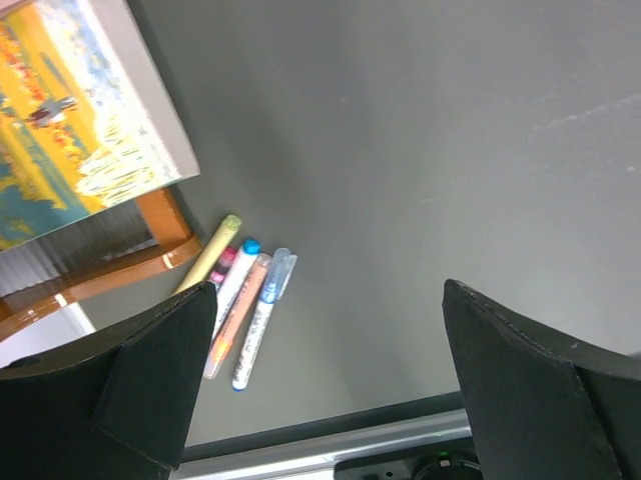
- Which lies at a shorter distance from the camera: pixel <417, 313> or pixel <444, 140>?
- pixel <444, 140>
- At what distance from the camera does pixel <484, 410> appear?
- 4.3 in
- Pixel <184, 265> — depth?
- 11.4 in
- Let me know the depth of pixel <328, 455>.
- 13.7 in
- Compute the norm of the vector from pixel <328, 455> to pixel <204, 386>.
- 5.0 in
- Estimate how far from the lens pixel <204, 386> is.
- 13.1 in
